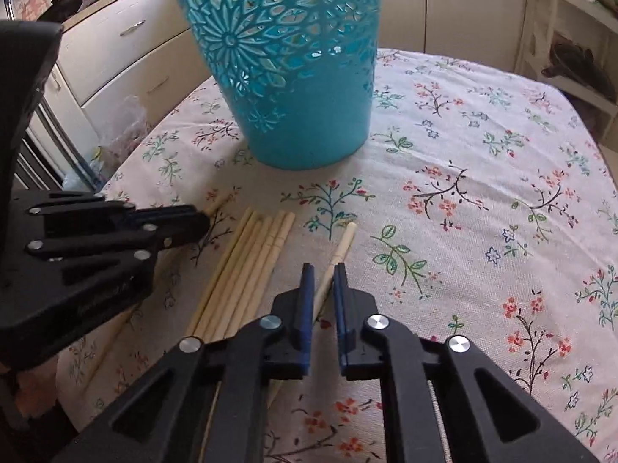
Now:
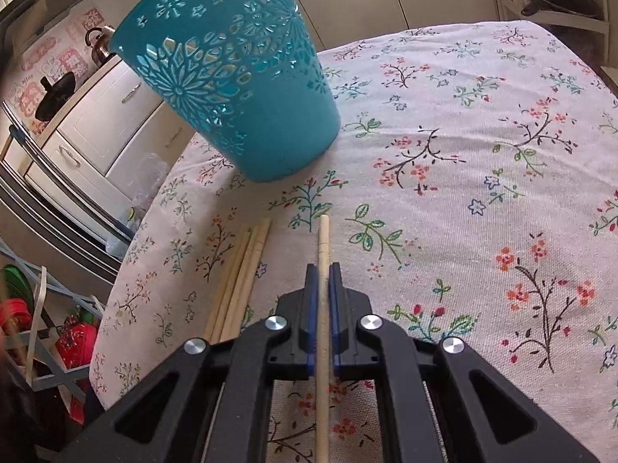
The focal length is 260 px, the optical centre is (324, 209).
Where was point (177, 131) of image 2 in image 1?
[164, 80]
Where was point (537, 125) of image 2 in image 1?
[550, 194]
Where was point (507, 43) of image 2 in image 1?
[535, 105]
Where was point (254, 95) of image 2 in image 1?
[314, 77]
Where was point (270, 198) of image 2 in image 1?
[284, 189]
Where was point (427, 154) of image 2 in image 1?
[454, 192]
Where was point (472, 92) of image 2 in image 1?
[500, 143]
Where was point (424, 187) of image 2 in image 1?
[450, 224]
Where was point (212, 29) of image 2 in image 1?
out of view
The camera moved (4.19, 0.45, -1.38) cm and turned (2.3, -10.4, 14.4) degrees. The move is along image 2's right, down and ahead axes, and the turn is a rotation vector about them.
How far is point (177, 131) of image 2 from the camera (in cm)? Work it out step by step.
In image 1: (164, 80)
Lens distortion: too large to triangulate
Depth by eye ≈ 114.8 cm
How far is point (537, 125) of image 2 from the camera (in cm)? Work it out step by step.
In image 1: (550, 194)
Lens distortion: too large to triangulate
Depth by eye ≈ 12.1 cm
